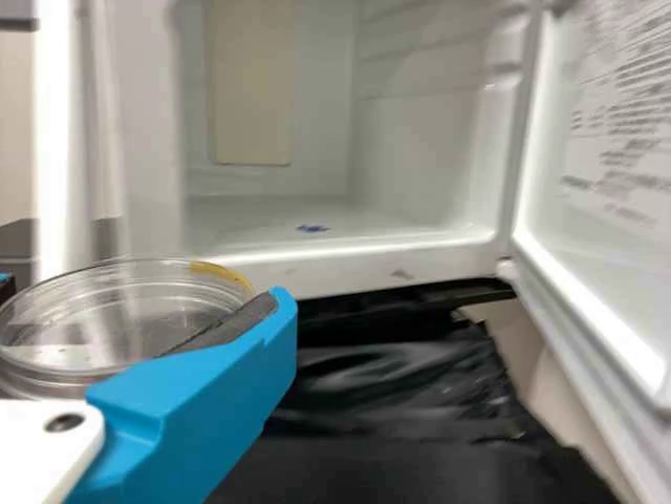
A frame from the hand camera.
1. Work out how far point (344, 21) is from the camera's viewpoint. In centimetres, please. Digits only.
57.7
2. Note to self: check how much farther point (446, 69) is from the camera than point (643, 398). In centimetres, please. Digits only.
28.1
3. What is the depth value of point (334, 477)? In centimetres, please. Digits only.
24.2
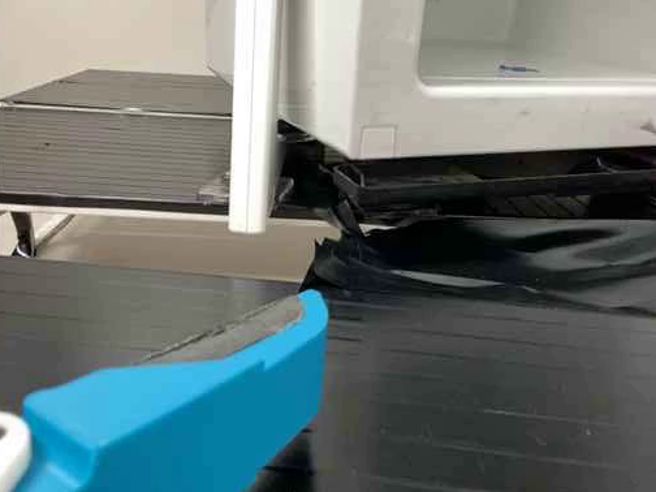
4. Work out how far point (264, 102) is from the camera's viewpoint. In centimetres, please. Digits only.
29.4
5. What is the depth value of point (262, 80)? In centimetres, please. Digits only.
29.2
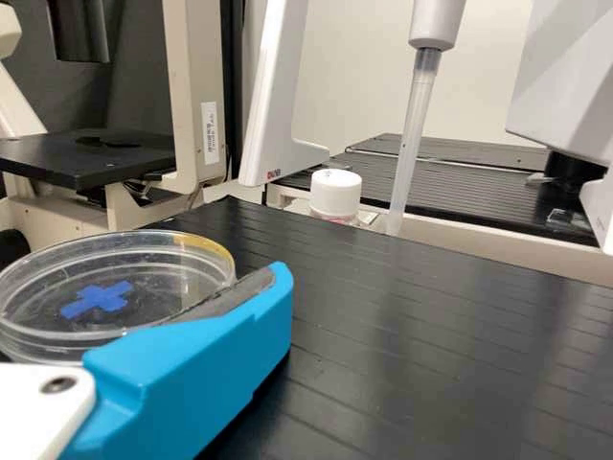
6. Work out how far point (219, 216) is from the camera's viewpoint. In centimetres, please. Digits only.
34.7
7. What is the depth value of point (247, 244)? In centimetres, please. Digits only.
28.3
